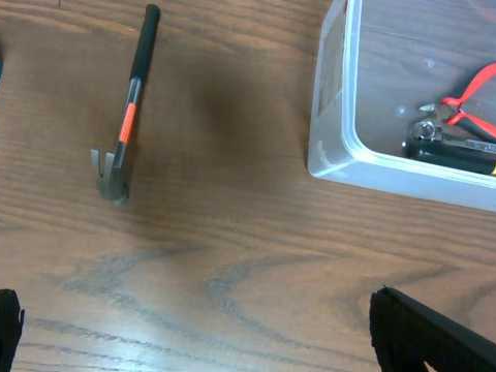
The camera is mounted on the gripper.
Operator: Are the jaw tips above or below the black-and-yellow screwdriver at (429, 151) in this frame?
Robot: below
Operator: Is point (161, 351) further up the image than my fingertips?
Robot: no
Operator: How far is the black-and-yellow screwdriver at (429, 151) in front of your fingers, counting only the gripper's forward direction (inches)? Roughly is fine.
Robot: 9
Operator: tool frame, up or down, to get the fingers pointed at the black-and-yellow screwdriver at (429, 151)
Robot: down
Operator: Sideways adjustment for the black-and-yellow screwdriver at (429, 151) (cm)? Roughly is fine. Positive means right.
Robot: 21
